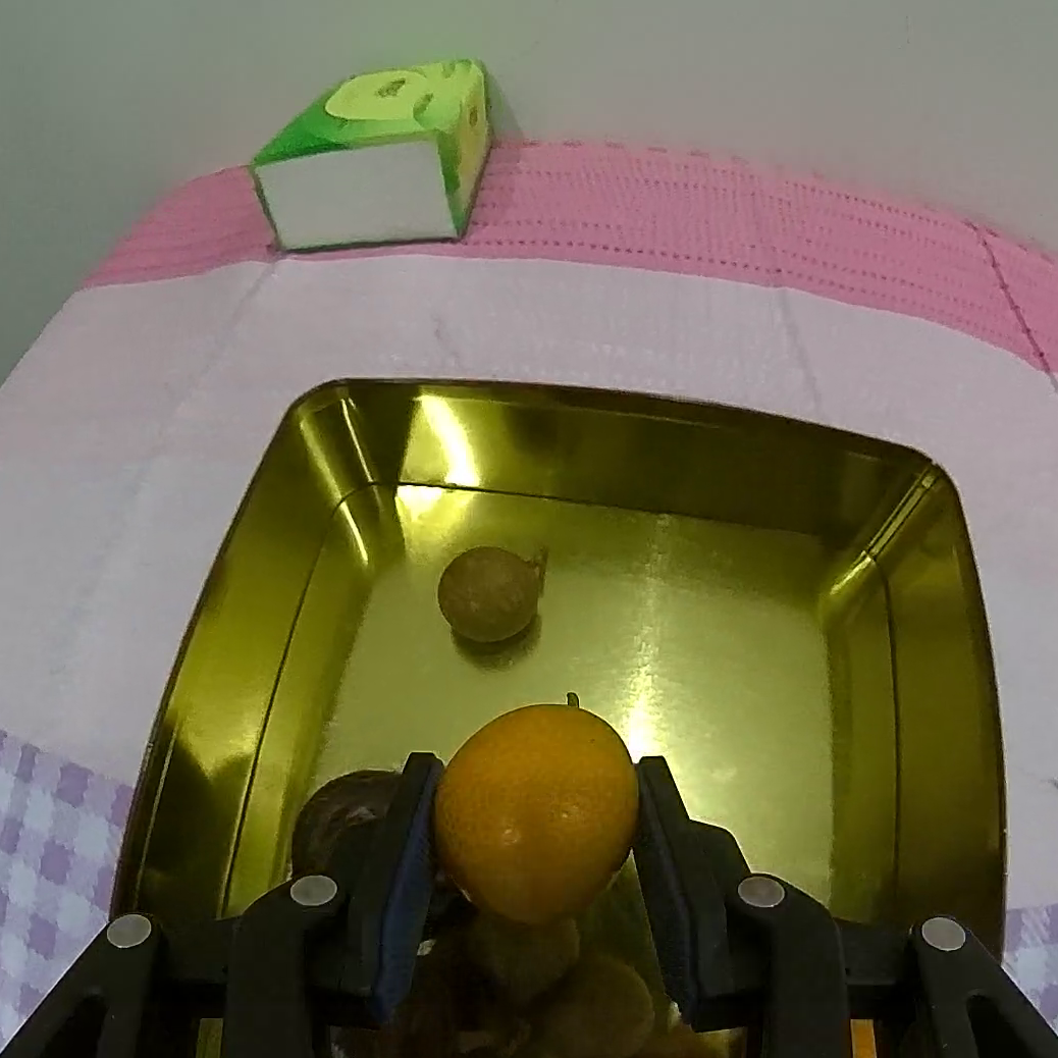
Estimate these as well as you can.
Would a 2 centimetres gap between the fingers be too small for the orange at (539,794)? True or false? true
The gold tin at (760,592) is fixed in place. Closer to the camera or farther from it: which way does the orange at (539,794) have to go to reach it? farther
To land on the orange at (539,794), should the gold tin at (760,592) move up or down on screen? down
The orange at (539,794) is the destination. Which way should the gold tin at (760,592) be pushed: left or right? left
